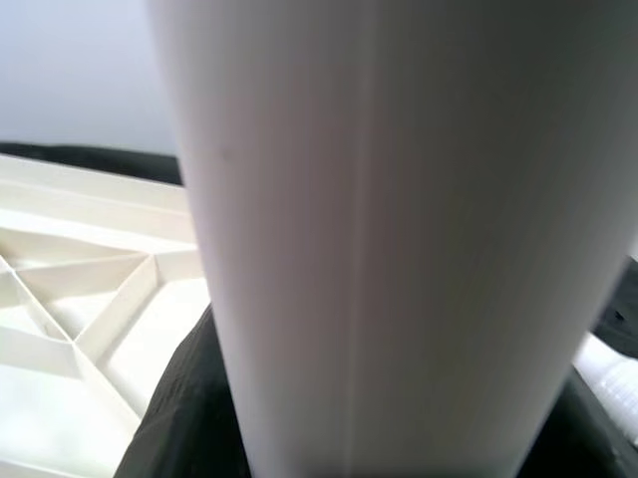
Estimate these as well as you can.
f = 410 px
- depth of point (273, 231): 2 in
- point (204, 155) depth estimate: 2 in
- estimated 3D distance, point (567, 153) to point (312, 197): 1 in
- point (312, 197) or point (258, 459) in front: point (312, 197)
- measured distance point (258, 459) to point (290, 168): 2 in
